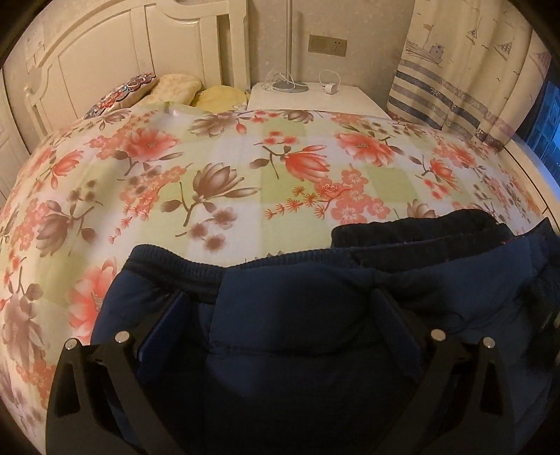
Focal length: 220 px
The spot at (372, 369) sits 94 millimetres from the camera.
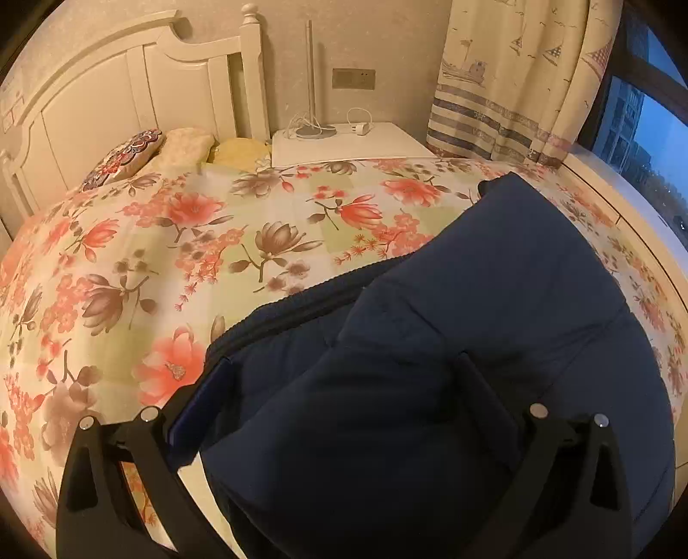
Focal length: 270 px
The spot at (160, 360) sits 175 millimetres from the camera.
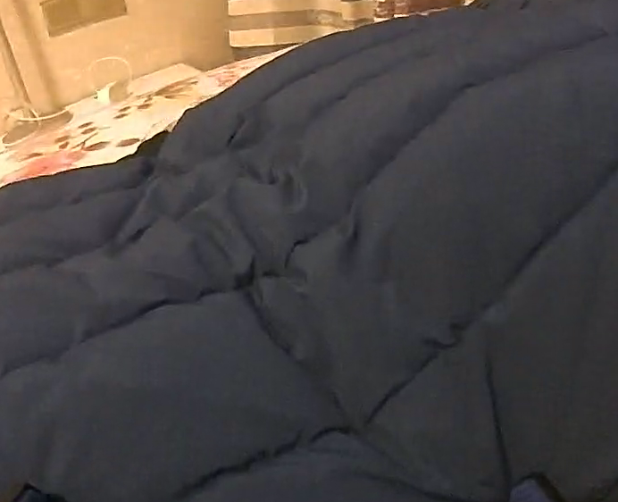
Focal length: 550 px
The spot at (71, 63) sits 1092 millimetres from the camera.
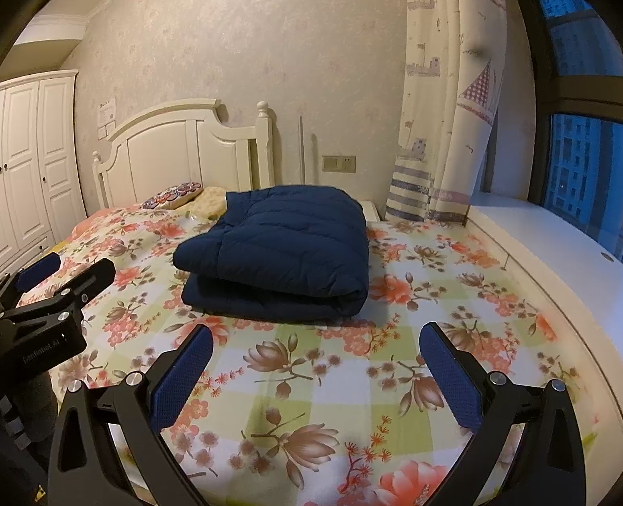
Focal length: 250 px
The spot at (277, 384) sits 232 millimetres from the camera.
